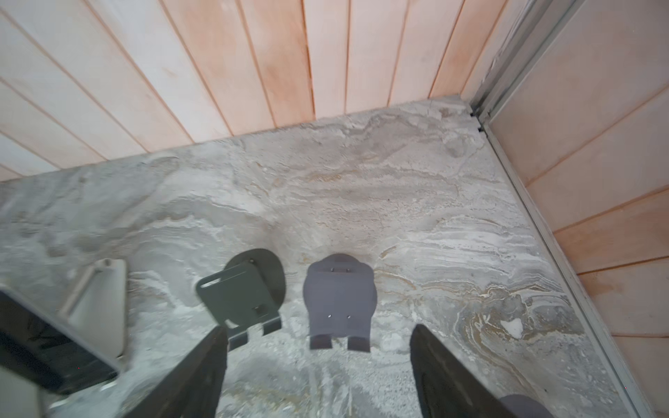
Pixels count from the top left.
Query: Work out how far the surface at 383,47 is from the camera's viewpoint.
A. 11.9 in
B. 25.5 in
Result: A.
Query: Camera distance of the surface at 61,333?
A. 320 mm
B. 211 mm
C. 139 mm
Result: B.
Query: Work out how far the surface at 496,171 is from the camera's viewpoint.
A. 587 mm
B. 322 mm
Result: B.
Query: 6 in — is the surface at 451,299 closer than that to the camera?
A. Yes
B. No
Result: B.
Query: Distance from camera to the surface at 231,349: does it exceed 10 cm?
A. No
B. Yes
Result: B.
